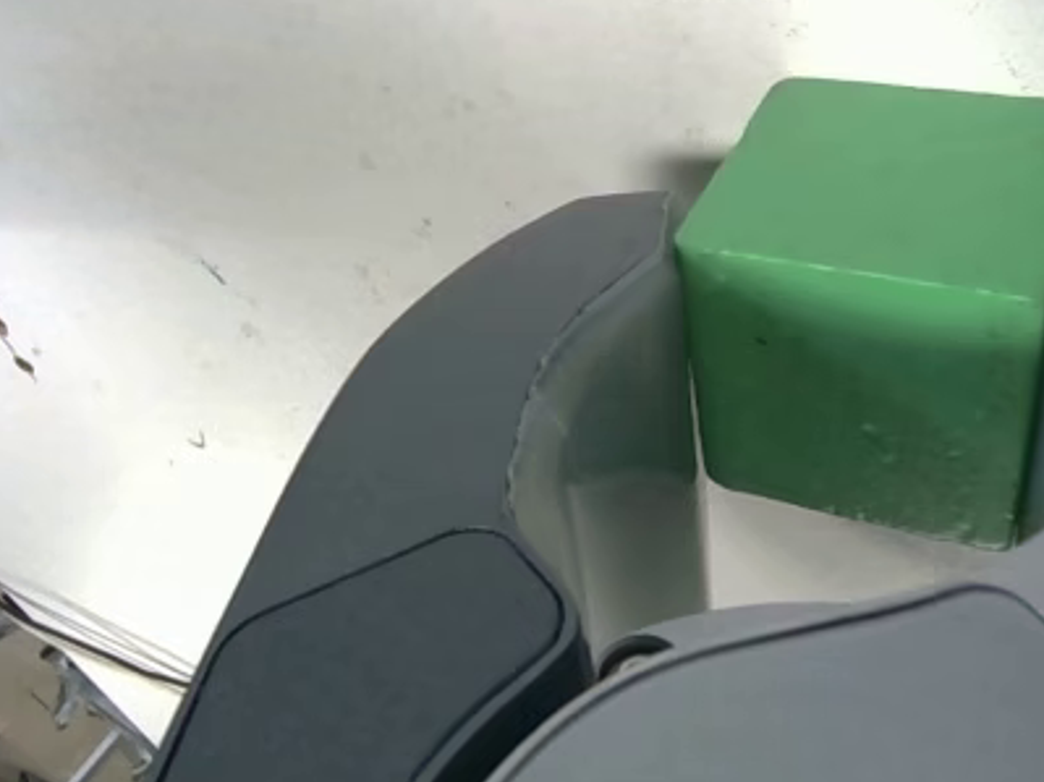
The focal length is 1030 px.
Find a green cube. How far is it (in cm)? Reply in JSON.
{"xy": [872, 244], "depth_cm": 10.4}
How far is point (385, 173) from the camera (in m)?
0.18
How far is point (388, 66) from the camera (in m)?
0.16
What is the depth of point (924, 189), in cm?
11.1
